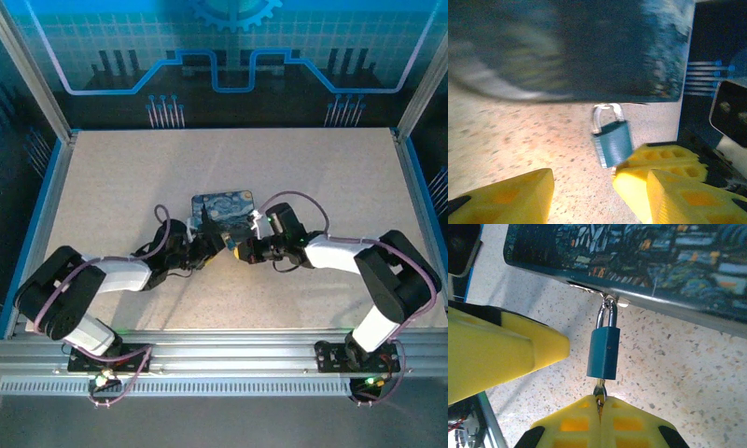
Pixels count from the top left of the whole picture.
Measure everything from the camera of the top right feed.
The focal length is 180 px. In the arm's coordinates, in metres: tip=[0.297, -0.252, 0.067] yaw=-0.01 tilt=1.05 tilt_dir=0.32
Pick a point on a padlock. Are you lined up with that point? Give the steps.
Padlock: pixel (611, 142)
Going straight down, the gripper lands at: (528, 154)
Offset right in the image ≈ 0.021 m
Offset up in the image ≈ 0.011 m
Image right, in the arm's axes = (cos(yaw), sin(yaw)) = (cos(-0.01), sin(-0.01)) = (1.000, -0.010)
Image up, in the arm's axes = (-sin(yaw), cos(yaw)) = (0.010, 1.000)
Move = offset right × image right + offset up × image up = 0.021 × (1.000, -0.010) + 0.011 × (0.010, 1.000) = (0.021, 0.011) m
Goal = tip + move = (0.297, -0.252) + (0.021, 0.011) = (0.318, -0.241) m
Distance to move = √(0.021² + 0.011²) = 0.024 m
Lined up (within 0.02 m)? 0.024 ≥ 0.02, so no
